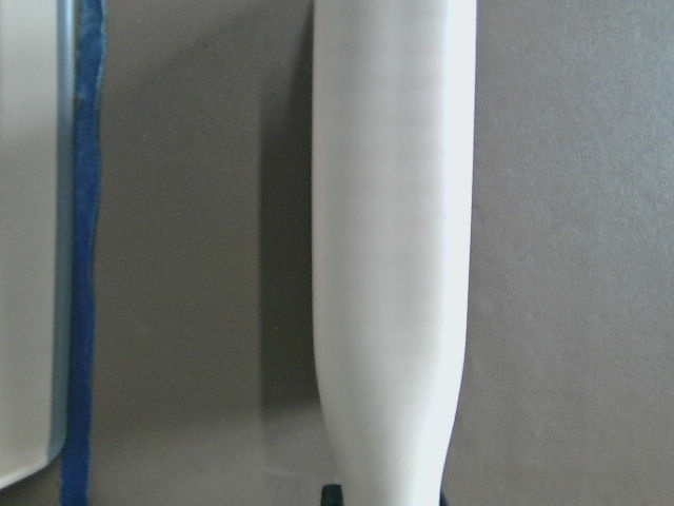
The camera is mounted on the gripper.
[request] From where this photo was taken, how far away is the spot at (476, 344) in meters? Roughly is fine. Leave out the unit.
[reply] 0.18
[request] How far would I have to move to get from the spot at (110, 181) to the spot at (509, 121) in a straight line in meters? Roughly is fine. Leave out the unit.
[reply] 0.15
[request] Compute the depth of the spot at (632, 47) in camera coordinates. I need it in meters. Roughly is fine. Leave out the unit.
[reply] 0.18
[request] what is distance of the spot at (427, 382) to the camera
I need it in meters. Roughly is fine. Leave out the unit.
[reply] 0.11
